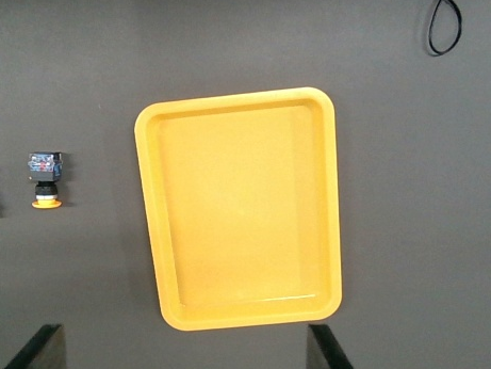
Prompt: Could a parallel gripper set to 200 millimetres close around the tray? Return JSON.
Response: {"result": false}

